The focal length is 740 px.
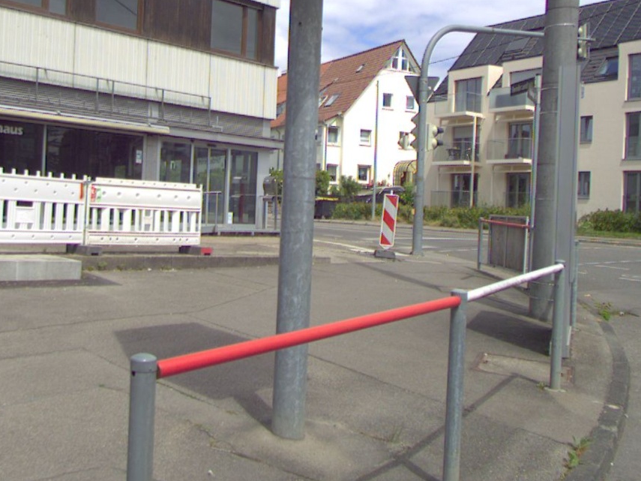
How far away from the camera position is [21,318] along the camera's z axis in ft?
22.2

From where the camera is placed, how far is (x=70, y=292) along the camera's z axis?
8.29m

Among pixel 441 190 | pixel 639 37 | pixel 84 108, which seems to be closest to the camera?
pixel 84 108

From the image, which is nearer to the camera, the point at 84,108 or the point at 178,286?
the point at 178,286

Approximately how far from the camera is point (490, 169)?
44807 mm

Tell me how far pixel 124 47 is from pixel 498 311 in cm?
1087

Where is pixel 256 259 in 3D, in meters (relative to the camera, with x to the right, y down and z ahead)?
(-1.11, 0.31, 12.55)

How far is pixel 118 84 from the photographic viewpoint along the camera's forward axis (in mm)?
16482

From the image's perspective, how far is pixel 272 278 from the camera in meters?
10.8

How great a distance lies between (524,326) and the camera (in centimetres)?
851

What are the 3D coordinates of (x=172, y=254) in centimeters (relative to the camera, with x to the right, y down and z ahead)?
(-229, 21, 1129)

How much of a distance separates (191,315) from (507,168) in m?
38.6

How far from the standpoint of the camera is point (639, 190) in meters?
38.8

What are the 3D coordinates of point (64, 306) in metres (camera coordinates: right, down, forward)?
(-2.68, 0.67, 7.52)

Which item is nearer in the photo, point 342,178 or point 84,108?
point 84,108

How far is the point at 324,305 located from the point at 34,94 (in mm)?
9348

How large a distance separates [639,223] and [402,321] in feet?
104

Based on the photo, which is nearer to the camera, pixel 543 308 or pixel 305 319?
pixel 305 319

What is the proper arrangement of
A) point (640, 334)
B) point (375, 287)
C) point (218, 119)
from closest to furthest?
point (640, 334)
point (375, 287)
point (218, 119)

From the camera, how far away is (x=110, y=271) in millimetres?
10180

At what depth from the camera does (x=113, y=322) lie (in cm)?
699

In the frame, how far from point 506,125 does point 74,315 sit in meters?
39.6

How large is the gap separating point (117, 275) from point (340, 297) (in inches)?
119
